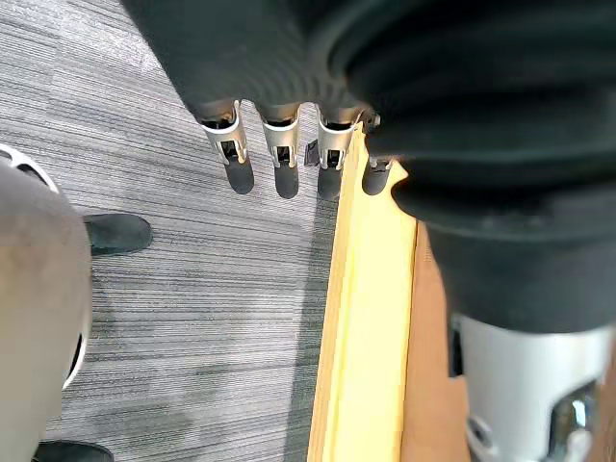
1. Can you tell me whether pixel 418,196 or pixel 272,188 is closer to the camera?
a: pixel 272,188
b: pixel 418,196
b
2. how far away is pixel 203,442 from the camera in this shot
a: 36.5 centimetres
b: 56.8 centimetres
b
3. Find the depth of pixel 154,377.
a: 85.2 centimetres
b: 53.4 centimetres
b
